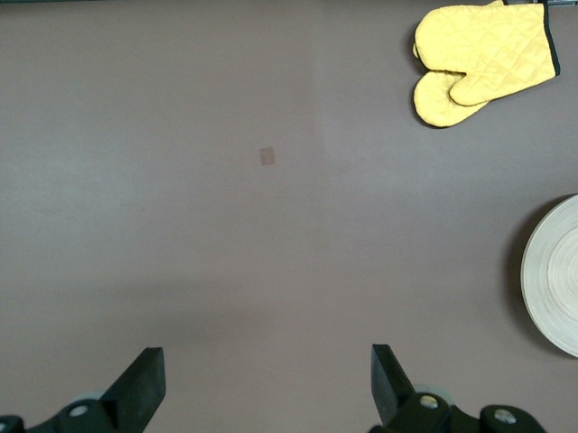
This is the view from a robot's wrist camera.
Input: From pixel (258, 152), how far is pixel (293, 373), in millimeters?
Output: 393
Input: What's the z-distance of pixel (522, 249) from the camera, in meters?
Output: 0.615
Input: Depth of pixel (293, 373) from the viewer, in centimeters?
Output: 61.8
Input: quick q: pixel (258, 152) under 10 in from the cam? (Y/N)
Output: N
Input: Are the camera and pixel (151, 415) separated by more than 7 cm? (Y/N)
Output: Y
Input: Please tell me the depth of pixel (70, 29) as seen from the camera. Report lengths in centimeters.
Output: 60.0
